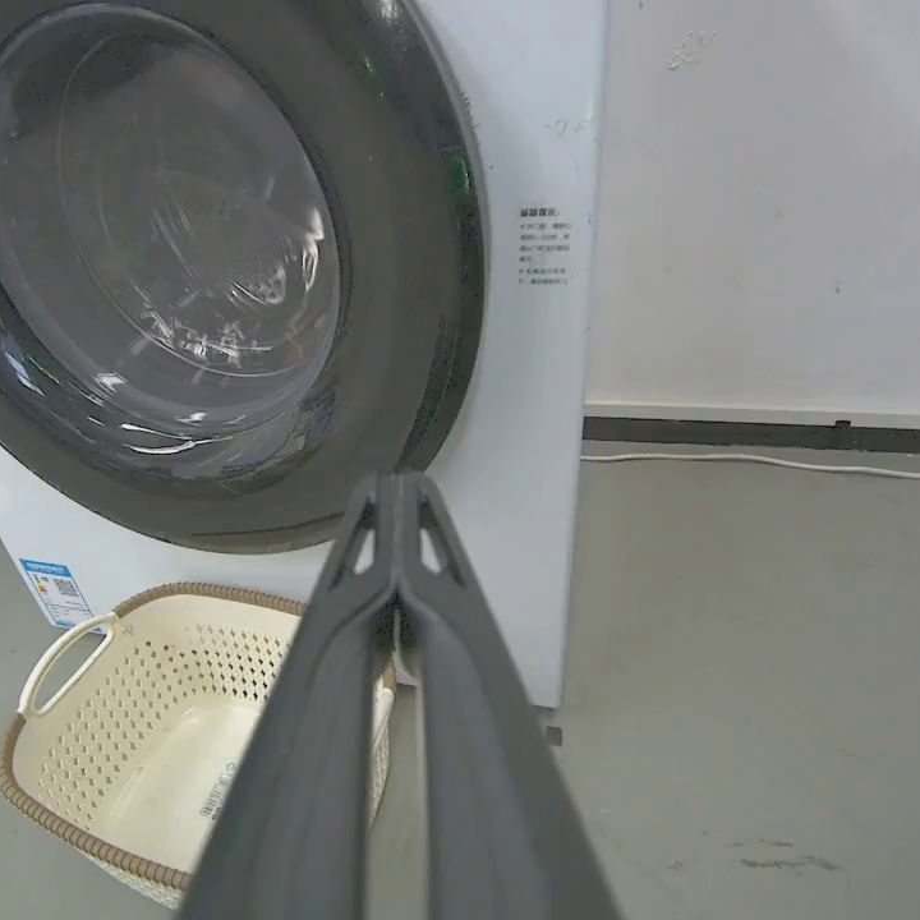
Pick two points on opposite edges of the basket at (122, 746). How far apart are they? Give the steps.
Real size ≈ 24.9 cm
Opposite edges: (79, 850), (191, 583)
Apparent size = sqrt((191 - 79)^2 + (850 - 583)^2) = 290 px
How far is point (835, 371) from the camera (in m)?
0.878
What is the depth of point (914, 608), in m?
0.687
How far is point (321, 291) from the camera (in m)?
0.461
